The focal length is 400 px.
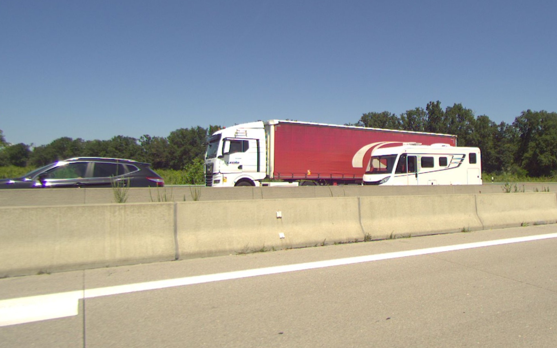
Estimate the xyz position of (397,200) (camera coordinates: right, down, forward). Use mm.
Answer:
(2535, 539, 8356)

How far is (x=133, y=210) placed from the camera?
245 inches

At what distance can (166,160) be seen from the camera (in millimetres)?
10923

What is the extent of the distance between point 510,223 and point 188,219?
7895 mm

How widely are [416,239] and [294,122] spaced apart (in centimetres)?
1461

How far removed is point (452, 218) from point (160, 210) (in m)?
6.31

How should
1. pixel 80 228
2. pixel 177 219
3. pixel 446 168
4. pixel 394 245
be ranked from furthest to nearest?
1. pixel 446 168
2. pixel 394 245
3. pixel 177 219
4. pixel 80 228

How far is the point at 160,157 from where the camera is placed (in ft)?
37.1

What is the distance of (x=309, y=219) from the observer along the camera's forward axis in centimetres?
741

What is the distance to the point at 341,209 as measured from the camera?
7.74 m

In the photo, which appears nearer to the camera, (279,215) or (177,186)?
(279,215)

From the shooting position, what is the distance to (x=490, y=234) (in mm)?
8203

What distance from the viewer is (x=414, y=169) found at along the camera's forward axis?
1974cm

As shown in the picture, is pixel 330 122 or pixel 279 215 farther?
pixel 330 122

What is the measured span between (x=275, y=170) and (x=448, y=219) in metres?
12.7

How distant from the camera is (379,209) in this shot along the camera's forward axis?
815 cm

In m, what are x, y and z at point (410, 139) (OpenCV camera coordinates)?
(8.38, -2.09, 24.65)

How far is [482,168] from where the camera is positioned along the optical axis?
2201 centimetres

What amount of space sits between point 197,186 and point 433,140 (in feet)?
51.4

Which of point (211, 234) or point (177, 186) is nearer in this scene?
point (211, 234)

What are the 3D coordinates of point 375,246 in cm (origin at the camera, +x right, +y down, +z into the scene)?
(173, 124, 703)

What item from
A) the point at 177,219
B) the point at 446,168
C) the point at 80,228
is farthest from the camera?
the point at 446,168

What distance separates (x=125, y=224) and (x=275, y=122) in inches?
615
